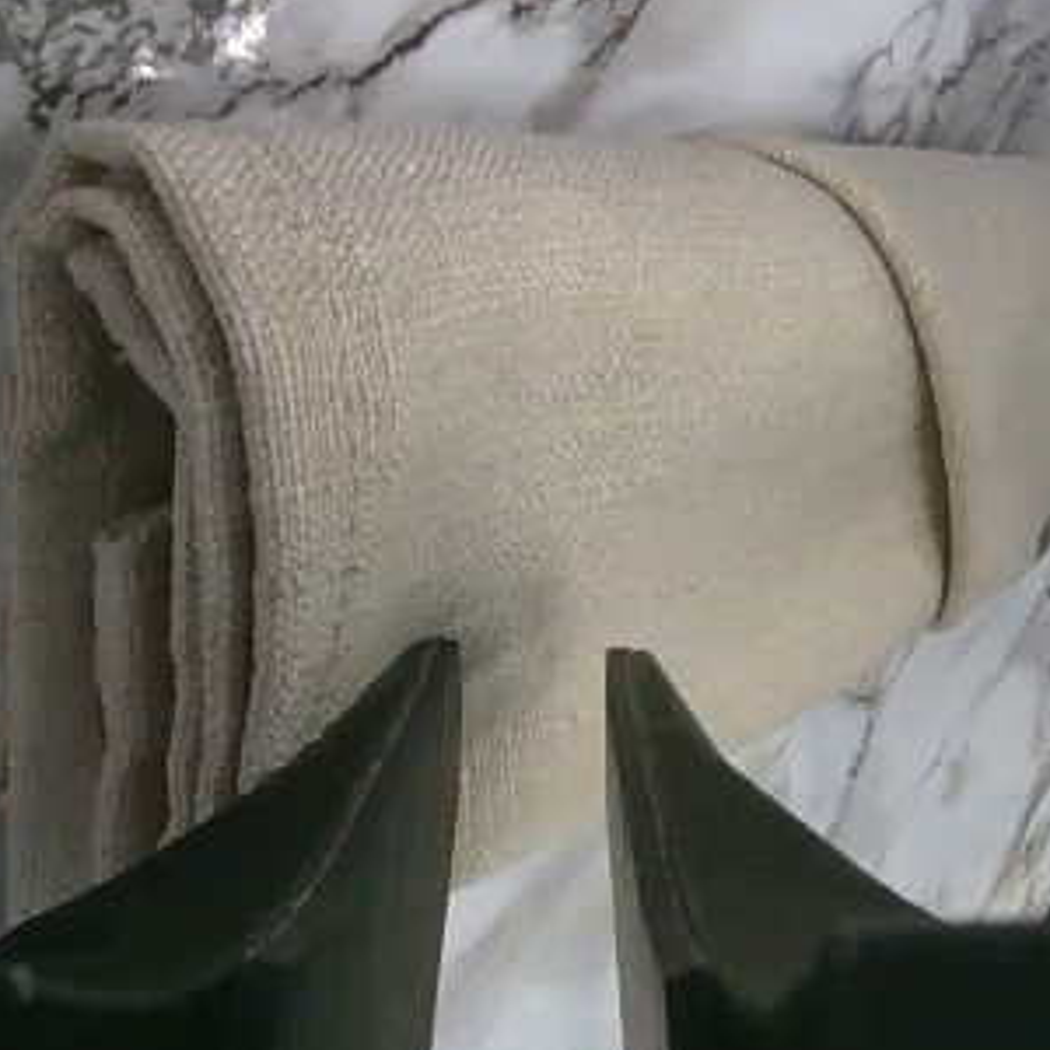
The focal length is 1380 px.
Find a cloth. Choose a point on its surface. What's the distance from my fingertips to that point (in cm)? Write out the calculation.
Where the fingertips would meet: at (528, 676), depth ~ 14.9 cm
Cloth: at (736, 407), depth ~ 15.2 cm
Forward = object depth - fingertip depth = 15.2 - 14.9 = 0.3 cm
Right of the fingertips ~ 2.3 cm
Down from the fingertips ~ -2.9 cm
Total distance = sqrt(forward**2 + right**2 + down**2) = sqrt(0.3**2 + 2.3**2 + (-2.9)**2) = 3.7 cm
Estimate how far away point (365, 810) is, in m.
0.096
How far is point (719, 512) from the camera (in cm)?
15.7
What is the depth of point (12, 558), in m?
0.113
